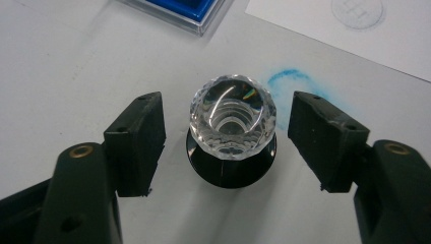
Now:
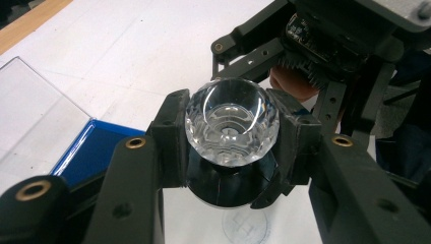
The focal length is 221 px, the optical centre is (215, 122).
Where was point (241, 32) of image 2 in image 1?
moved
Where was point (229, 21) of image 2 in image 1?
out of view
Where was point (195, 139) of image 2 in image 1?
moved
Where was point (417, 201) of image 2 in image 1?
on the gripper
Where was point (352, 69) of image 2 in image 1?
out of view
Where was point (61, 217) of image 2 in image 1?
on the gripper
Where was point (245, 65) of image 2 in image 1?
out of view
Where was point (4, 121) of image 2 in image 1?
out of view
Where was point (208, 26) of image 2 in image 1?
out of view
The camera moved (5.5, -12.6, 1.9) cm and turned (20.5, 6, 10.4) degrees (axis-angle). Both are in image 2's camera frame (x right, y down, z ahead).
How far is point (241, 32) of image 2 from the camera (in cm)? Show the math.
In image 1: it moved, so can't triangulate
Depth by eye ≈ 14.1 cm
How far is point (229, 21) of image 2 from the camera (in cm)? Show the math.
In image 1: out of view, so can't triangulate
Depth by eye ≈ 37.7 cm
